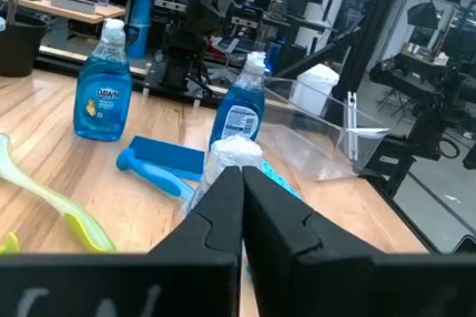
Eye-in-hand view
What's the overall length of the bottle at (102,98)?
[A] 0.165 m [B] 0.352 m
[A]
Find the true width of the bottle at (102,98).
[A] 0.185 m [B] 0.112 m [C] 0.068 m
[C]
